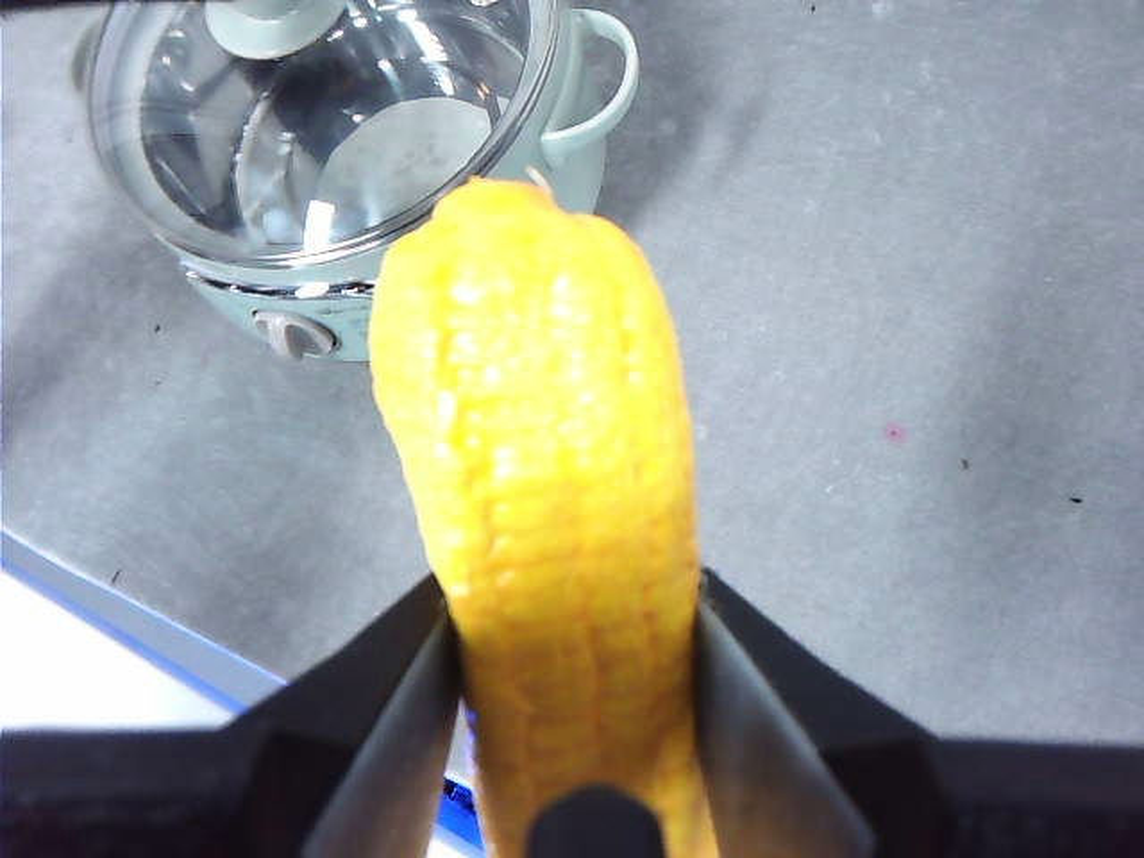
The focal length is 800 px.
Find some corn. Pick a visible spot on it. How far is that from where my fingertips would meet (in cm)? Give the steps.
Where the fingertips would meet: pixel (585, 581), depth: about 13.4 cm
Corn: pixel (529, 397), depth: about 9.7 cm
Forward = object depth - fingertip depth = 9.7 - 13.4 = -3.7 cm
Right of the fingertips: about -0.7 cm
Down from the fingertips: about -2.9 cm
Distance = sqrt(forward^2 + right^2 + down^2) = sqrt((-3.7)^2 + (-0.7)^2 + (-2.9)^2) = 4.8 cm
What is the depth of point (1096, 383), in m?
0.41
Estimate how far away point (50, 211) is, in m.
0.56
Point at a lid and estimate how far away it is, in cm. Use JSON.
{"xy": [292, 159], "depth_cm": 49.1}
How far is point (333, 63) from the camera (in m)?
0.48
